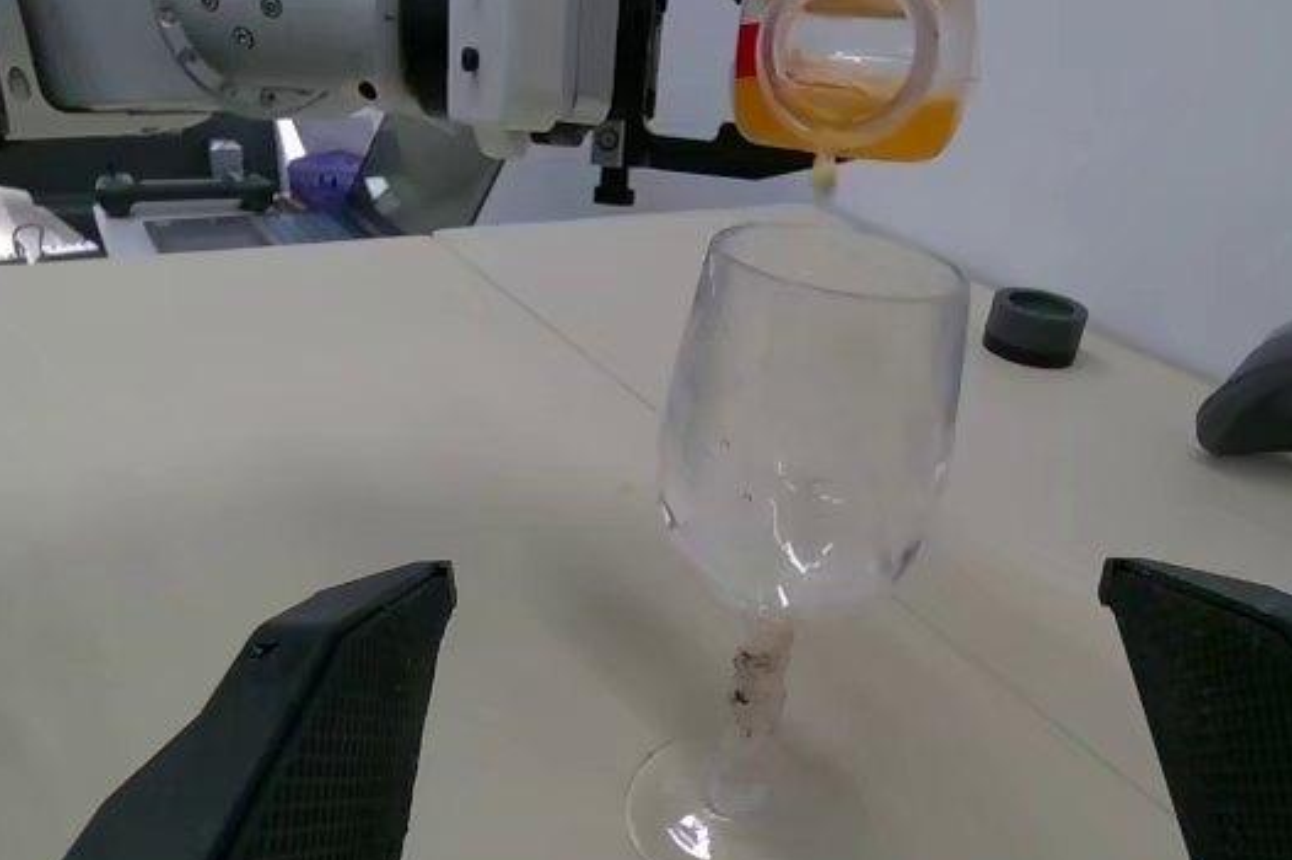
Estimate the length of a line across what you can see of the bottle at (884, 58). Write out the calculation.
Real span ~ 5.4 cm
Endpoints: (738, 58), (973, 58)
Apparent span = 973 - 738 = 235 px
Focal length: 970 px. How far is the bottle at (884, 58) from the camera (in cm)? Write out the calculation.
Distance from the camera = focal length * real span / apparent span = 970 * 5.4 / 235 = 22.3 cm
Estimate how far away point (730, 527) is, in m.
0.205
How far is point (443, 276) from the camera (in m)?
0.635
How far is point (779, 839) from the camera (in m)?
0.279
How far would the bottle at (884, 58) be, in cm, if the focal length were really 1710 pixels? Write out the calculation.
Distance from the camera = focal length * real span / apparent span = 1710 * 5.4 / 235 = 39.3 cm
